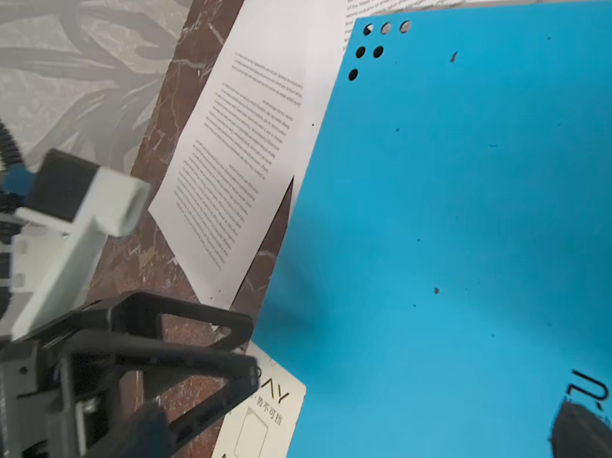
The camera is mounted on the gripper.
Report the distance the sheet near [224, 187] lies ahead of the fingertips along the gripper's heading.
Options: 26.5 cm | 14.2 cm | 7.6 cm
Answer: 26.5 cm
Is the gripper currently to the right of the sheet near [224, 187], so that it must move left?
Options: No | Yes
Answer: Yes
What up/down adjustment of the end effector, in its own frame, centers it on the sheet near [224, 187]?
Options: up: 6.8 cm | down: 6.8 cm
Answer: down: 6.8 cm
